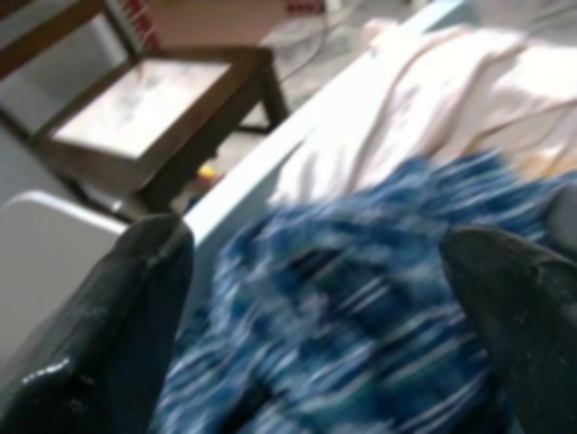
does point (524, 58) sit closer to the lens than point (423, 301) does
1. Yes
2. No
2. No
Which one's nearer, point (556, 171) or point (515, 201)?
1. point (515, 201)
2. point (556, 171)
1. point (515, 201)
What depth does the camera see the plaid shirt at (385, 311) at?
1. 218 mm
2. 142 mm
2. 142 mm
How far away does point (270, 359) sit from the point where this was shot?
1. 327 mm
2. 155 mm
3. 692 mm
2. 155 mm
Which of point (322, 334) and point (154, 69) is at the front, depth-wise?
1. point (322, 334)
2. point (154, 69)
1. point (322, 334)
